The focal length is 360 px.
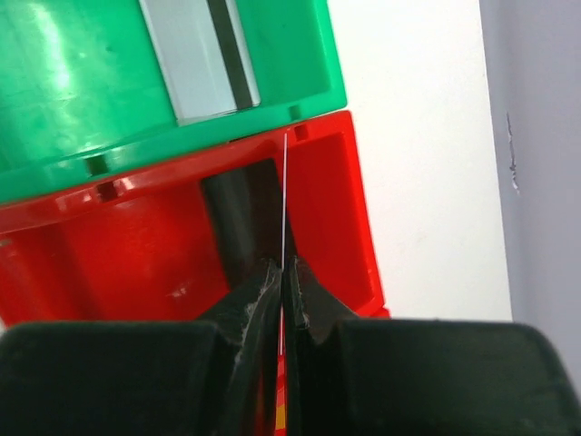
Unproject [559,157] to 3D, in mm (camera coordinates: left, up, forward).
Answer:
(-305, 65, 395)

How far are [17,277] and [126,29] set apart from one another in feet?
0.443

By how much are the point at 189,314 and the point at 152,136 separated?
0.439ft

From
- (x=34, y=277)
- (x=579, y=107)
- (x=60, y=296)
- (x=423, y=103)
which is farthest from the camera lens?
(x=579, y=107)

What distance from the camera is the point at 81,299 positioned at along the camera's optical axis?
0.625 feet

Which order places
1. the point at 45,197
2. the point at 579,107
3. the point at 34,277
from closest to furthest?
the point at 45,197
the point at 34,277
the point at 579,107

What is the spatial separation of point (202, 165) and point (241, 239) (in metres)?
0.103

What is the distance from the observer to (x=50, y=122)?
6.93 inches

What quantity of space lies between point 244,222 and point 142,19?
5.14 inches

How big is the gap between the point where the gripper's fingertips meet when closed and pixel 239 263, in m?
0.098

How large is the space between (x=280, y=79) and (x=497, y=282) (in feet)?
1.334

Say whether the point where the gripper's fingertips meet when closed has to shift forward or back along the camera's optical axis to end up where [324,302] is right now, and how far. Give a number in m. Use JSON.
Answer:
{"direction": "back", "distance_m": 0.061}

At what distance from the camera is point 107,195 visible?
12.6 cm

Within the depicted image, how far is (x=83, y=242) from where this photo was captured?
0.191 meters

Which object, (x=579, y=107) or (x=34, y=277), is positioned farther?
(x=579, y=107)

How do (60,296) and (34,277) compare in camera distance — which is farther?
(60,296)

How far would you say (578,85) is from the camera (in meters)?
0.358

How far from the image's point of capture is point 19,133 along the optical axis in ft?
0.558

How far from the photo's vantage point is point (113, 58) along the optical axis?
0.616ft

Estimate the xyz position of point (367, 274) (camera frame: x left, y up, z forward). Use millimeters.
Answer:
(-46, -34, 206)

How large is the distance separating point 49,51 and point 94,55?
0.78 inches

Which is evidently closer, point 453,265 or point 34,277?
point 34,277

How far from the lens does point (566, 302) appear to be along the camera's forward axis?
0.449m

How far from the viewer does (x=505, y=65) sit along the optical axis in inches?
15.71

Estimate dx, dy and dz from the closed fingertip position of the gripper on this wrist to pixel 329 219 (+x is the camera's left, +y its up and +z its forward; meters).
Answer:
(-0.027, 0.016, 0.063)

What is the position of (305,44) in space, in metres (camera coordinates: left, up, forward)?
(-0.009, 0.086, 0.179)

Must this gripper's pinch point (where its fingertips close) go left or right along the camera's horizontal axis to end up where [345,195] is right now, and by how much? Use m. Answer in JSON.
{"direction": "right", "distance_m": 0.034}
